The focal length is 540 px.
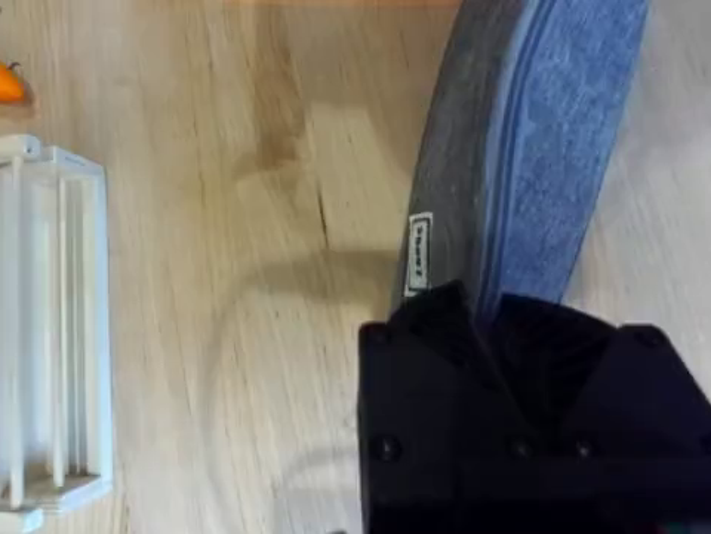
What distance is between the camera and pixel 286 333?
29.2cm

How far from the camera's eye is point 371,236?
289 millimetres

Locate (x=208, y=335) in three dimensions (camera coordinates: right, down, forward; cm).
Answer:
(-8.2, 3.8, 29.9)

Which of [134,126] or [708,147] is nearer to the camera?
[708,147]

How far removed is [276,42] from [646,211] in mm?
218

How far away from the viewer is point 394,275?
285 millimetres

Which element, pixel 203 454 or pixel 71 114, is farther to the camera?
pixel 71 114

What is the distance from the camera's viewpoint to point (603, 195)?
0.894 feet

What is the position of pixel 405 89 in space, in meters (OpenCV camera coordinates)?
(0.027, -0.096, 0.294)

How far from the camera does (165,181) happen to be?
1.023ft

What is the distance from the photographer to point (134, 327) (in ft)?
1.01

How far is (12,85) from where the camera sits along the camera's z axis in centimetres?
31.4

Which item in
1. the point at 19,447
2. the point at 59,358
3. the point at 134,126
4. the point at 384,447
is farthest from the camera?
the point at 134,126

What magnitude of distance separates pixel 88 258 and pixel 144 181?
0.05 meters

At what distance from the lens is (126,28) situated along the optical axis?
0.33 m

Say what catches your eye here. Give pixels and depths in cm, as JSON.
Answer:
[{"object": "white rack", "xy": [31, 327], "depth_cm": 28.2}]

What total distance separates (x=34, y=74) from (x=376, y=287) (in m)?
0.25

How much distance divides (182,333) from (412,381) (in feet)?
0.69
